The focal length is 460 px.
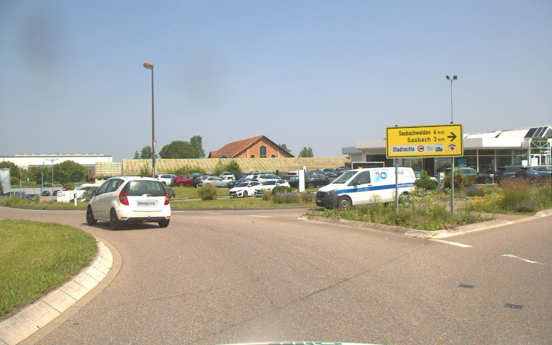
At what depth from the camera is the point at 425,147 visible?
1513 centimetres

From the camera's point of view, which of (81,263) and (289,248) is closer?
(81,263)

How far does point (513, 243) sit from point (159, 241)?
8.21 meters

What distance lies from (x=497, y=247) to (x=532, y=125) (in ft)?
178

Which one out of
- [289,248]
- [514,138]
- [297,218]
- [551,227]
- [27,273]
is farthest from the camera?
[514,138]

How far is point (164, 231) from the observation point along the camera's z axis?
13252 mm

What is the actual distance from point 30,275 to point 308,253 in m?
4.98

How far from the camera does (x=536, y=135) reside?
55.3 meters

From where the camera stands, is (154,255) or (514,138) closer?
(154,255)

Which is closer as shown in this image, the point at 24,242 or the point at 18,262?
the point at 18,262

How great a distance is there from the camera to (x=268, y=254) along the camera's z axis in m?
9.29

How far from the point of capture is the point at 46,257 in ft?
25.6

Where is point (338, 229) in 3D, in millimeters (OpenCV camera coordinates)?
(1689, 1682, 13593)

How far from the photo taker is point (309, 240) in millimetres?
11211

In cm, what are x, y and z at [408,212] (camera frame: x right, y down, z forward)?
(440, 139, 1593)

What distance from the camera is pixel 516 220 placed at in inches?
596

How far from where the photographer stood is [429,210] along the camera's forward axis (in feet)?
43.8

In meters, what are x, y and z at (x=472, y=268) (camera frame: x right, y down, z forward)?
(3.21, 1.57, 7.75)

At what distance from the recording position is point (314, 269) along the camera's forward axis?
301 inches

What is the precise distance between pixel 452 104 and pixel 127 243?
3620 cm

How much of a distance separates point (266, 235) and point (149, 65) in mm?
18684

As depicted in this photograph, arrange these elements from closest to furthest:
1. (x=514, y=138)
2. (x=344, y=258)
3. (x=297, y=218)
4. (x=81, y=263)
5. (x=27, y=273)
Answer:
(x=27, y=273)
(x=81, y=263)
(x=344, y=258)
(x=297, y=218)
(x=514, y=138)

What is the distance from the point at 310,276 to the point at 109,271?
317 centimetres
